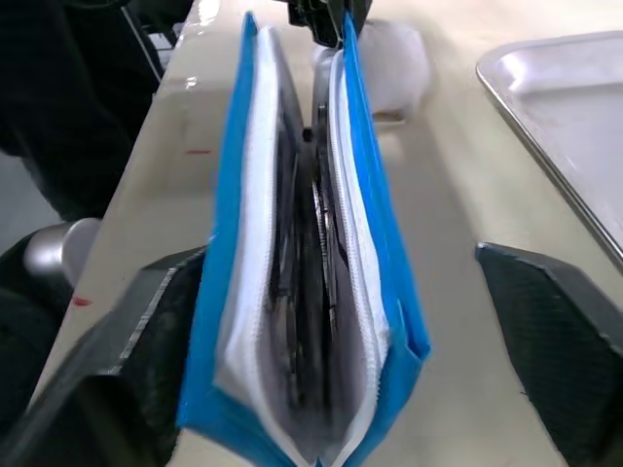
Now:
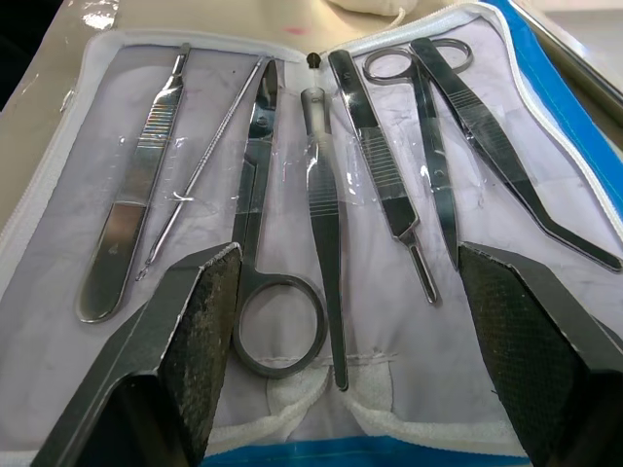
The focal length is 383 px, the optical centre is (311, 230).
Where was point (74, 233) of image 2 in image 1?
hidden
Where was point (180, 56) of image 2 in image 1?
hidden
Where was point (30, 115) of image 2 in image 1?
[120, 230]
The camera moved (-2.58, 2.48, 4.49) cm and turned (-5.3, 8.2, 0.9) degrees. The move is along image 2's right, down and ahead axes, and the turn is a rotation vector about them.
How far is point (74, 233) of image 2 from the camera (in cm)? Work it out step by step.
In image 1: hidden, so can't triangulate
Depth by eye ≈ 10.3 cm
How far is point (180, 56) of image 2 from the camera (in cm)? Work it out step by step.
In image 1: hidden, so can't triangulate
Depth by eye ≈ 15.6 cm
